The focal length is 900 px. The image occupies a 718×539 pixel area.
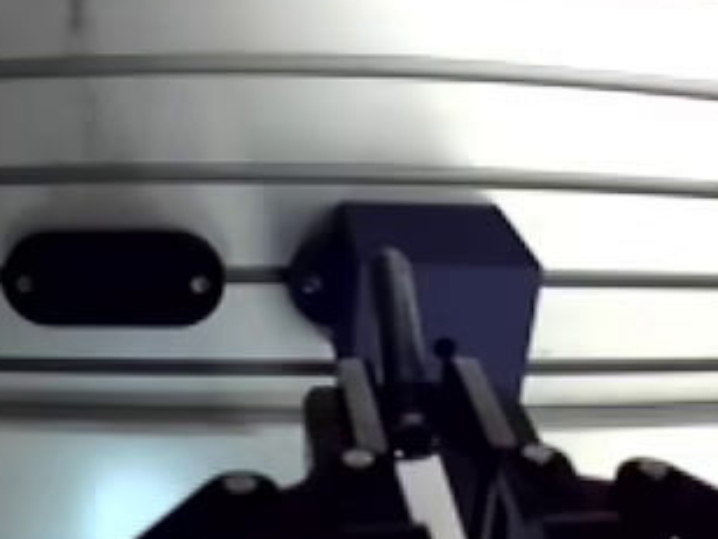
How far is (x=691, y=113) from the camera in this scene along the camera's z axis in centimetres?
40.5

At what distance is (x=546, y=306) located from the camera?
0.440 metres

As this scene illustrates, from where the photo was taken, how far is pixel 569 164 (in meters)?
0.410

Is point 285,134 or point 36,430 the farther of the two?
point 36,430

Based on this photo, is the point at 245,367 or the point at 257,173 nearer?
the point at 257,173

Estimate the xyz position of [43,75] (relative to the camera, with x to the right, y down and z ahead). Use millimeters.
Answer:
(-136, -86, 368)

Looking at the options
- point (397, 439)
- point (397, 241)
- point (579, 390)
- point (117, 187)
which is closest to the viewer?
point (397, 439)

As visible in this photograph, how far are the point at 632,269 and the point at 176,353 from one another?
23.1cm

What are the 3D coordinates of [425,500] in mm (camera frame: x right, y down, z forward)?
(37, 124, 472)

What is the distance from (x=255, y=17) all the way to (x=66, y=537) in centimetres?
29.2

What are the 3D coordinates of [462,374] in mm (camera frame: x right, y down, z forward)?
(20, 20, 170)

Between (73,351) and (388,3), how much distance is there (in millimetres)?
222

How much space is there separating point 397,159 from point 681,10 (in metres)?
0.152

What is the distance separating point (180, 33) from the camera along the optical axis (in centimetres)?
36.6

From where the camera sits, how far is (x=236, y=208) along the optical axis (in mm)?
402

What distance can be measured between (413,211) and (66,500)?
236 millimetres

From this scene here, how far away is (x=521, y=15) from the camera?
37.9 cm

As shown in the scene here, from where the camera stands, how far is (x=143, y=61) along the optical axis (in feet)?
1.227

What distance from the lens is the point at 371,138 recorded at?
394 millimetres

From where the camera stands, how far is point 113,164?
0.387 m

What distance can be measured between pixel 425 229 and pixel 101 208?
0.146 meters

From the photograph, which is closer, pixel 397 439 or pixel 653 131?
pixel 397 439

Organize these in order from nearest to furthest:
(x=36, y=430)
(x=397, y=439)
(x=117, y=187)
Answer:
(x=397, y=439), (x=117, y=187), (x=36, y=430)
